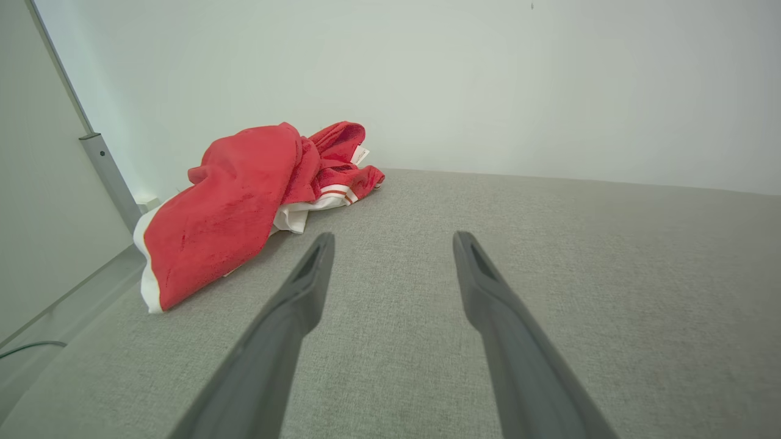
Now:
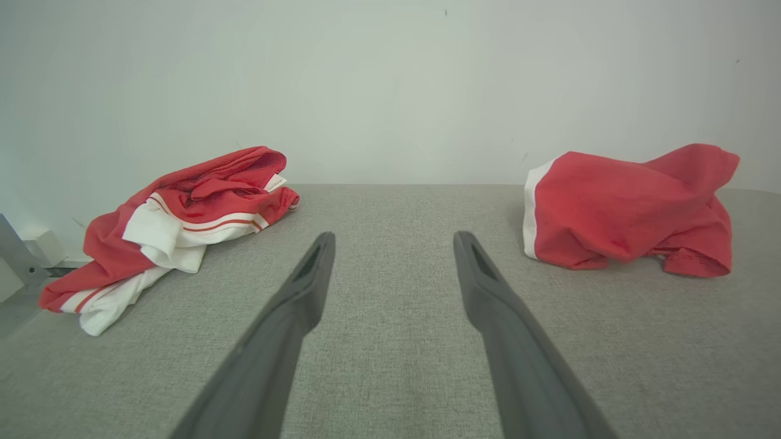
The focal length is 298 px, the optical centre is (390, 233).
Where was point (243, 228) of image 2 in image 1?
[339, 199]
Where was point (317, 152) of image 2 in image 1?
[393, 139]
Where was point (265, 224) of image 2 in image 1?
[355, 198]
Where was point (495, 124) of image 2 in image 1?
[577, 118]
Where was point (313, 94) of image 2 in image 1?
[396, 83]
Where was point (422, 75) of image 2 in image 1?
[504, 66]
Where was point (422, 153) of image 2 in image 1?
[496, 145]
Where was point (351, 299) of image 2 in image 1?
[438, 267]
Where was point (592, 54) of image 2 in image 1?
[692, 47]
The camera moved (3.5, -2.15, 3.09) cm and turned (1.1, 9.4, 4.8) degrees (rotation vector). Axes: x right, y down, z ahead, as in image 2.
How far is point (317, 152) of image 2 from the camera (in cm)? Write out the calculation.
Match in image 1: (393, 139)
Lens distortion: small
With the camera's turn undone = (393, 139) rotated by (-1.1, -9.4, -4.8) degrees = (336, 146)
Disparity in x = 336 − 317 = 19 px
Pixels from centre = 336 − 390 = -54 px
Depth = (focal length × move right − pixels from centre × move ahead) / disparity = (298 × 3.5 − (-54) × 3.09) / 19 = (1043 − (-166.86)) / 19 = 1209.86 / 19 = 63.7 cm
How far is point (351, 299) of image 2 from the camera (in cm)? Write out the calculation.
Match in image 1: (438, 267)
Lens distortion: small
With the camera's turn undone = (438, 267) rotated by (-1.1, -9.4, -4.8) degrees = (392, 270)
Disparity in x = 392 − 351 = 41 px
Pixels from centre = 392 − 390 = 2 px
Depth = (focal length × move right − pixels from centre × move ahead) / disparity = (298 × 3.5 − 2 × 3.09) / 41 = (1043 − 6.18) / 41 = 1036.82 / 41 = 25.3 cm
